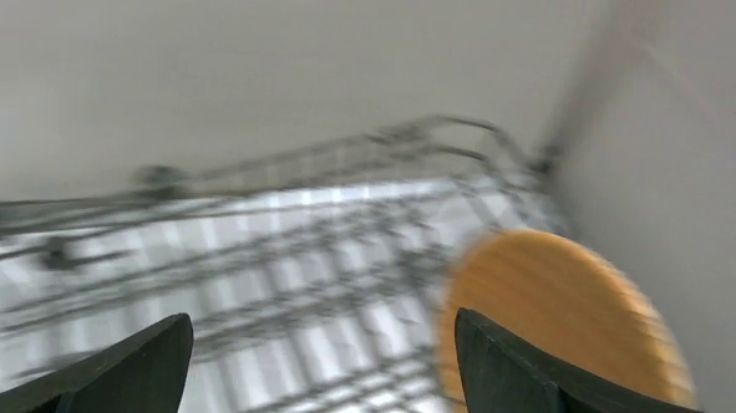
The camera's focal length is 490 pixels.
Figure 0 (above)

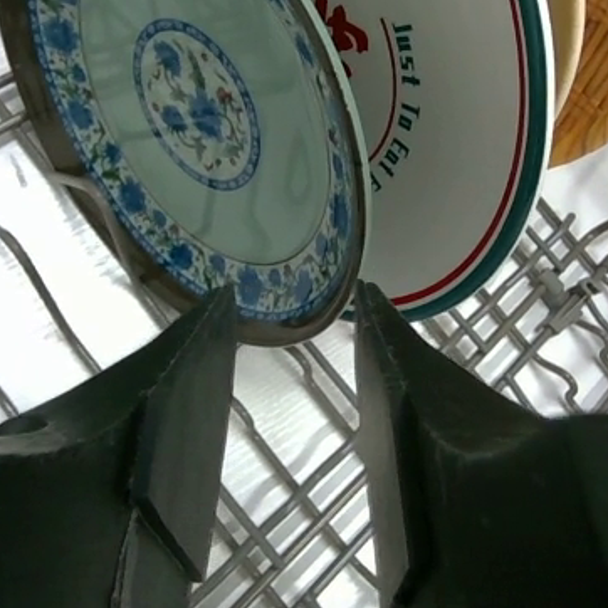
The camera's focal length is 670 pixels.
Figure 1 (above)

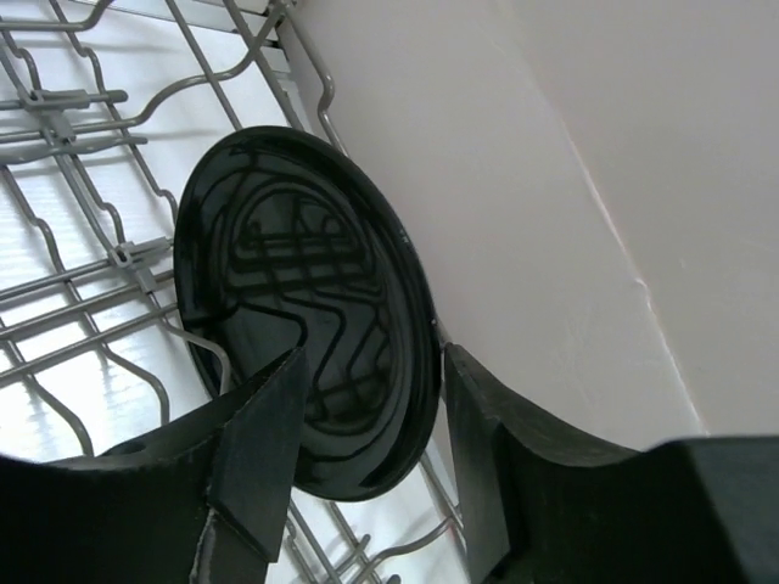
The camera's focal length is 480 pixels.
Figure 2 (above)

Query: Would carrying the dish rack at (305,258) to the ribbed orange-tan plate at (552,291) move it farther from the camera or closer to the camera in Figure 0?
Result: closer
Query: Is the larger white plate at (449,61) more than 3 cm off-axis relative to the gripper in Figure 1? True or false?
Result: True.
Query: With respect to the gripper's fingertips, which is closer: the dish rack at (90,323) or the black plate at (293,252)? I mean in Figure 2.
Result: black plate
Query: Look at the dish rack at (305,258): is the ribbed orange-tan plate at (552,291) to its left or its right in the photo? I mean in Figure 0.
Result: right
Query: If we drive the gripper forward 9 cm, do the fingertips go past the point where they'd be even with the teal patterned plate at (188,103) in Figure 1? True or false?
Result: True.
